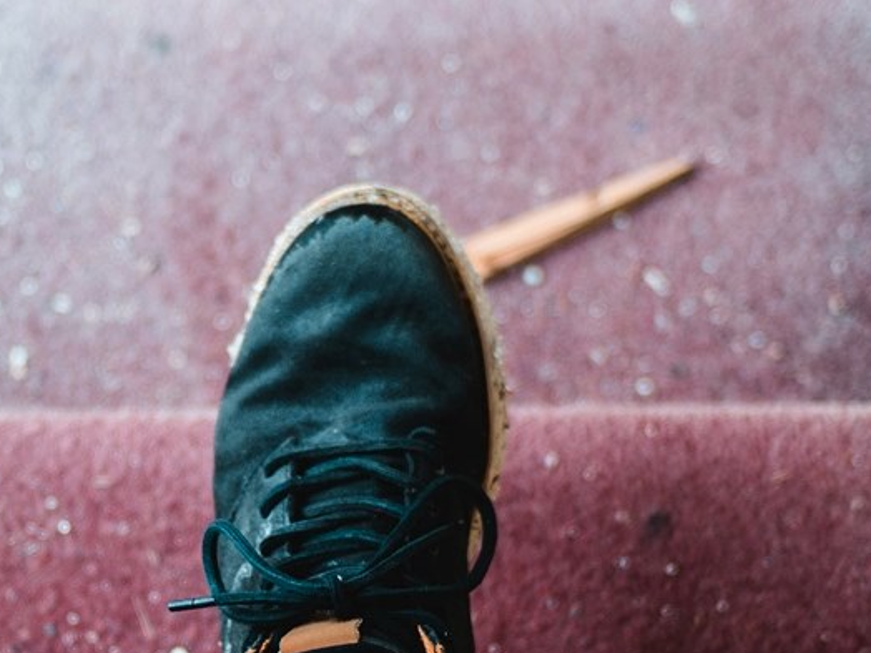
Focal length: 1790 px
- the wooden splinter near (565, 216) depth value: 79.6 cm.
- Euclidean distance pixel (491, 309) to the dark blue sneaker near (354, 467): 9.9 cm.
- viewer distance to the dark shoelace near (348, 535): 73.2 cm.
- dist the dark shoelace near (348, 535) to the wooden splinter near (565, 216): 18.3 cm.
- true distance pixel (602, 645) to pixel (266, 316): 20.0 cm.
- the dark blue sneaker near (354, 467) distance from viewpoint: 74.8 cm.
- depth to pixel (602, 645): 71.6 cm.
